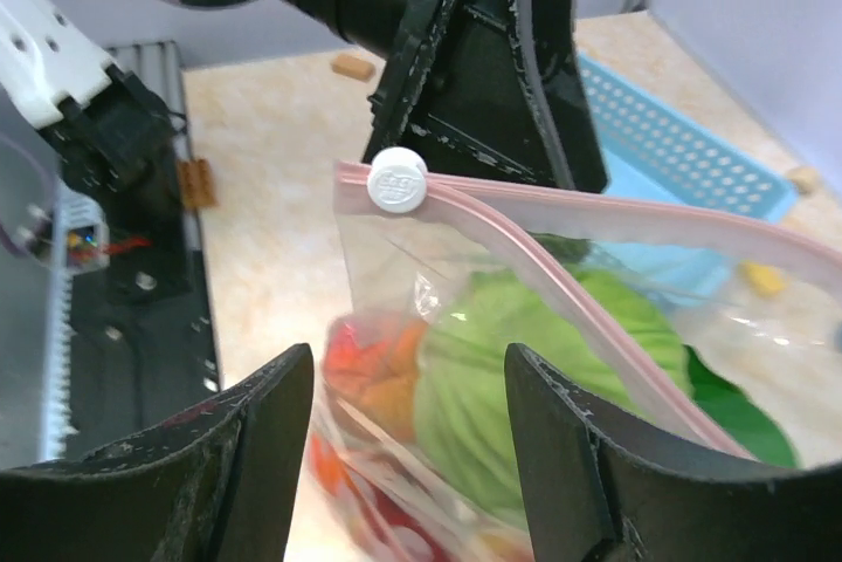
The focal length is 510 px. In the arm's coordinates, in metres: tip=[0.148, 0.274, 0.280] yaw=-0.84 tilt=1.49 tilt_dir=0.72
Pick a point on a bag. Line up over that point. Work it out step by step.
Bag: at (702, 333)
Spot straight below the gripper: (390, 526)
Error right in the picture ≈ 0.290 m
Error up in the picture ≈ 0.170 m
Picture right, in the arm's axes = (cos(yaw), sin(yaw)) = (cos(-0.84), sin(-0.84)) = (0.667, -0.745)
Picture up, in the arm's axes = (-sin(yaw), cos(yaw)) = (0.745, 0.667)
Move = error right * picture right + error up * picture up = 0.290 * (0.667, -0.745) + 0.170 * (0.745, 0.667) = (0.320, -0.103) m
New position = tip + move = (0.148, 0.274) + (0.320, -0.103) = (0.468, 0.171) m
Length of the move = sqrt(0.320^2 + (-0.103)^2) = 0.336 m
Lined up before the move (within 0.02 m)? 0.336 >= 0.02, so no
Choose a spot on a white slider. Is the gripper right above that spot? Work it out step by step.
White slider: at (395, 178)
Spot straight below the gripper: (390, 526)
Error right in the picture ≈ -0.006 m
Error up in the picture ≈ 0.038 m
Picture right, in the arm's axes = (cos(yaw), sin(yaw)) = (cos(-0.84), sin(-0.84)) = (0.667, -0.745)
Picture up, in the arm's axes = (-sin(yaw), cos(yaw)) = (0.745, 0.667)
Move = error right * picture right + error up * picture up = -0.006 * (0.667, -0.745) + 0.038 * (0.745, 0.667) = (0.024, 0.030) m
New position = tip + move = (0.148, 0.274) + (0.024, 0.030) = (0.172, 0.304) m
Length of the move = sqrt(0.024^2 + 0.030^2) = 0.038 m
Lined up (within 0.02 m)? 0.038 >= 0.02, so no
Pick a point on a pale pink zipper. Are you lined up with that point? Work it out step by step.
Pale pink zipper: at (627, 217)
Spot straight below the gripper: (390, 526)
Error right in the picture ≈ 0.072 m
Error up in the picture ≈ 0.047 m
Picture right, in the arm's axes = (cos(yaw), sin(yaw)) = (cos(-0.84), sin(-0.84)) = (0.667, -0.745)
Picture up, in the arm's axes = (-sin(yaw), cos(yaw)) = (0.745, 0.667)
Move = error right * picture right + error up * picture up = 0.072 * (0.667, -0.745) + 0.047 * (0.745, 0.667) = (0.083, -0.022) m
New position = tip + move = (0.148, 0.274) + (0.083, -0.022) = (0.231, 0.252) m
Length of the move = sqrt(0.083^2 + (-0.022)^2) = 0.086 m
Lined up (within 0.02 m)? 0.086 >= 0.02, so no
